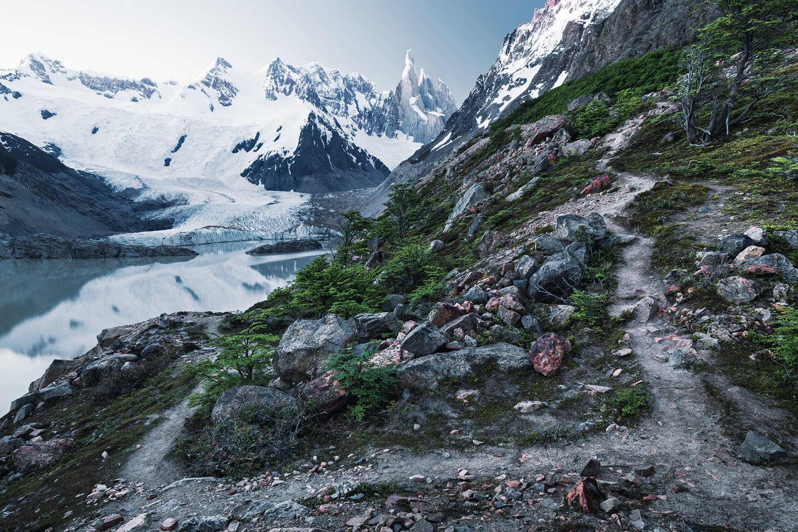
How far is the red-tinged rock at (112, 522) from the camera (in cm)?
499.2
